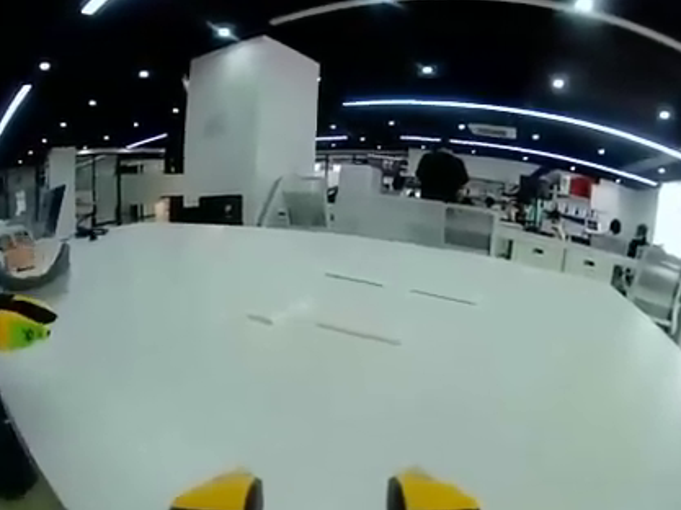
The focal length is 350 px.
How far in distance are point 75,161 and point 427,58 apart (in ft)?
19.834

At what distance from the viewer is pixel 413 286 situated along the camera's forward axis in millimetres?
639

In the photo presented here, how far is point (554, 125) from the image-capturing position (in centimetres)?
502.0

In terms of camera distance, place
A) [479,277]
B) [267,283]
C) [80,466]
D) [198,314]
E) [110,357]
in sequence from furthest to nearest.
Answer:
[479,277] → [267,283] → [198,314] → [110,357] → [80,466]

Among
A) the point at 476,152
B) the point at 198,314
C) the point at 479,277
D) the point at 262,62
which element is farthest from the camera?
the point at 476,152

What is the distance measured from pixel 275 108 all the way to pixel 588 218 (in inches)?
191.37

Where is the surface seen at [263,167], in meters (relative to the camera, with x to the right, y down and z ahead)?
(-0.704, -0.837, 3.123)

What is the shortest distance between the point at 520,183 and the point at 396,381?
6279 mm

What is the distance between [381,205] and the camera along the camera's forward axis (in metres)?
1.429

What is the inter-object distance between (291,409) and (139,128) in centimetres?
650.6

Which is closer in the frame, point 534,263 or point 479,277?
point 479,277

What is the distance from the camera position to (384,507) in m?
0.155

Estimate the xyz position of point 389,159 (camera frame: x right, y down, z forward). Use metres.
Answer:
(0.831, -1.636, 5.675)

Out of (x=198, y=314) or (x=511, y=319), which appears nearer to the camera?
(x=198, y=314)

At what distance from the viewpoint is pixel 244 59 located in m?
2.904

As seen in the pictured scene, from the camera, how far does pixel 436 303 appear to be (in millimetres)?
550

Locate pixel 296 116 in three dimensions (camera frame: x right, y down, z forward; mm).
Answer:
(-441, -1478, 3436)

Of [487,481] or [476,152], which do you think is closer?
[487,481]

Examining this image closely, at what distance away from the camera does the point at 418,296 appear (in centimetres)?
57.6

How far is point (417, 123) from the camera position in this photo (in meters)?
5.639

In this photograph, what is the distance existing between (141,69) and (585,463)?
477.8cm

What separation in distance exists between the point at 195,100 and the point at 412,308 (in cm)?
360.9

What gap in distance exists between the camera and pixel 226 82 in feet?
9.901
